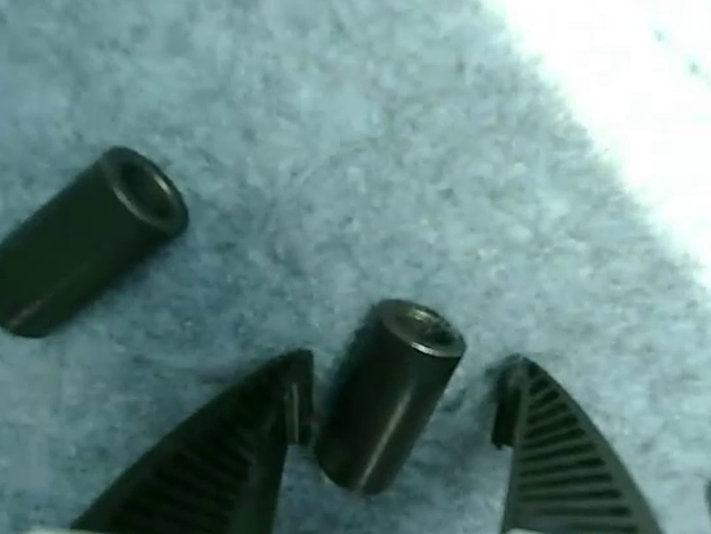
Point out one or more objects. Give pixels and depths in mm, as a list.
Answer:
- sleeve (391,395): 104 mm

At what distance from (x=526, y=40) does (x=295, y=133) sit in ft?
0.134

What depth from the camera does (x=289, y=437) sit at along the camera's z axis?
0.110 metres

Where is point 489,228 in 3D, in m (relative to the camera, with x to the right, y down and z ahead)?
(0.025, -0.007, 0.107)

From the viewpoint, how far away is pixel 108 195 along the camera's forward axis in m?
0.091

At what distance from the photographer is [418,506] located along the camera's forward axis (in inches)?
5.24

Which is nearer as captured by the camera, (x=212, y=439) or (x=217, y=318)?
(x=212, y=439)

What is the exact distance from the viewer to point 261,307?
0.114m

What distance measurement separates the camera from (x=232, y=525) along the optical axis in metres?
0.082

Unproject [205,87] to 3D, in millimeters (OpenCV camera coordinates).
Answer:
(-25, -30, 98)

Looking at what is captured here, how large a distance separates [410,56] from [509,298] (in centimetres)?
4.8

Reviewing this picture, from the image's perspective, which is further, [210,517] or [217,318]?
[217,318]

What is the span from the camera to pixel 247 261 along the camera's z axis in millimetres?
110

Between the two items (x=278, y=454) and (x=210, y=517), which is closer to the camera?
(x=210, y=517)

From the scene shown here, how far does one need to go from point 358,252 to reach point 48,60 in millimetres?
62

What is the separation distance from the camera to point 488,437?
4.94 inches

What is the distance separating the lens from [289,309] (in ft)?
0.375
